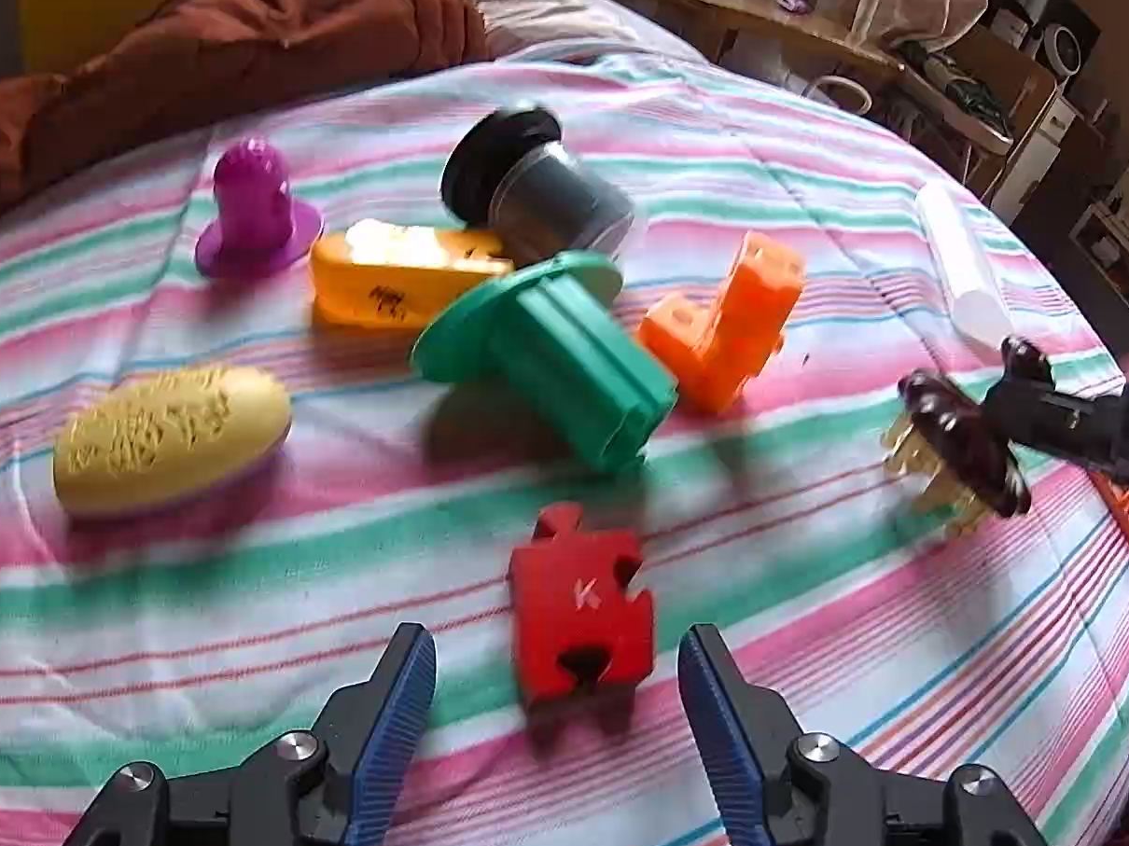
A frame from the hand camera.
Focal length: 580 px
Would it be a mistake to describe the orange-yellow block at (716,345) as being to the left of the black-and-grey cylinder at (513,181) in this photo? Yes.
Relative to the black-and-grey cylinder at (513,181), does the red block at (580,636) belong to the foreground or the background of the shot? The foreground.
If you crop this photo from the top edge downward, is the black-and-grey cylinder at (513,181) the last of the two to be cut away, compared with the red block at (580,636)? No.
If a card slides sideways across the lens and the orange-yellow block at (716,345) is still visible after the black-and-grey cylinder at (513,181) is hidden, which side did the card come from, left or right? Left.
